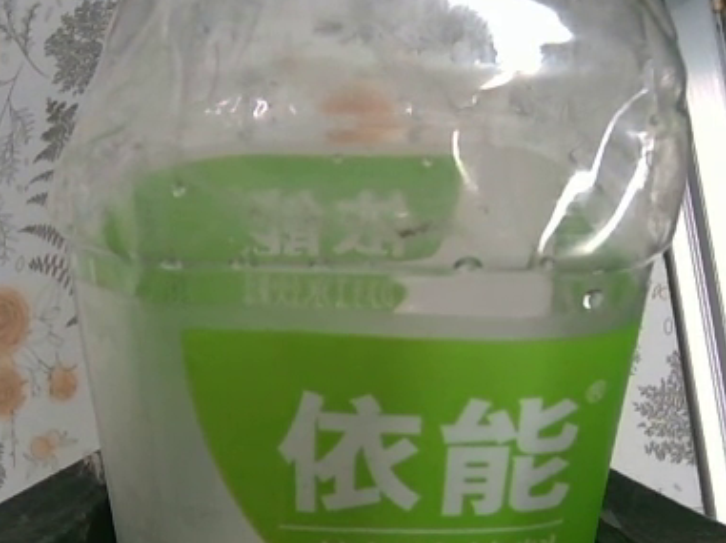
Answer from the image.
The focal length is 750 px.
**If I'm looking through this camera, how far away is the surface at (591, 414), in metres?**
0.065 metres

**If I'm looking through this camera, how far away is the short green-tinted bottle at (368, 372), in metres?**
0.060 metres

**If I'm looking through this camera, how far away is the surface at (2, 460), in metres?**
0.416 metres

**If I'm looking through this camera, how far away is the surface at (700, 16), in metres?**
0.395 metres

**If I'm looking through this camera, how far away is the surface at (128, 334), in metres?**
0.064 metres

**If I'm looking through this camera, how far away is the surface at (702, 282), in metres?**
0.370 metres

